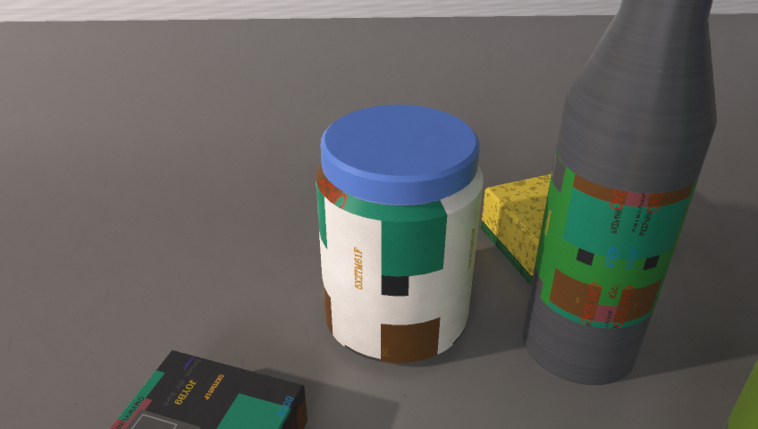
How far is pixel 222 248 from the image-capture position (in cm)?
41.0

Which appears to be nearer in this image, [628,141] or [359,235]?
[628,141]

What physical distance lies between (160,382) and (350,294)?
0.095m

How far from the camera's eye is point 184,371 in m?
0.290

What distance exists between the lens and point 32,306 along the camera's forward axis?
14.36 inches

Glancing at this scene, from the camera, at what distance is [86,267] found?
1.290 feet

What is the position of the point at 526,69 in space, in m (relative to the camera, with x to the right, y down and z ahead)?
(0.154, -0.152, 0.661)

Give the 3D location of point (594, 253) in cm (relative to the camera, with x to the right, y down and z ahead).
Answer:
(9.4, 1.7, 27.4)

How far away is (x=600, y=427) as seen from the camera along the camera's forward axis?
0.297 m

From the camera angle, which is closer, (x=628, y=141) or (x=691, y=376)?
(x=628, y=141)

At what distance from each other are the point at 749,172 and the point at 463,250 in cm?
31.7

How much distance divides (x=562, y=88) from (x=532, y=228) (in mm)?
295

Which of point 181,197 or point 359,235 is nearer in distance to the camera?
point 359,235

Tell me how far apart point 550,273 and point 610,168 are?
2.64 inches

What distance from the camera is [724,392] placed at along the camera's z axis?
1.029 ft

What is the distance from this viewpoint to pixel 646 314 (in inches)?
11.70

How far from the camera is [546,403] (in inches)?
12.13

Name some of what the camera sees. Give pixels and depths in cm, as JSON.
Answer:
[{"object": "jar", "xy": [398, 230], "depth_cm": 27.4}]
